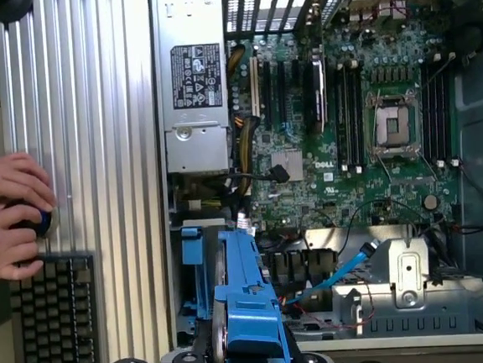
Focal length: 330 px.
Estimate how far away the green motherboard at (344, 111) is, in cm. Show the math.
Real span ~ 28.6 cm
Edge pixels: (335, 28), (357, 224)
Span in pixels = sqrt((357 - 335)**2 + (224 - 28)**2) = 197 px
Depth = focal length * real span / span in pixels = 330 * 28.6 / 197 = 47.9 cm
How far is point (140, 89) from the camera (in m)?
0.51
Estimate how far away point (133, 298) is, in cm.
52.2
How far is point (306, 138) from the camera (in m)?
0.48
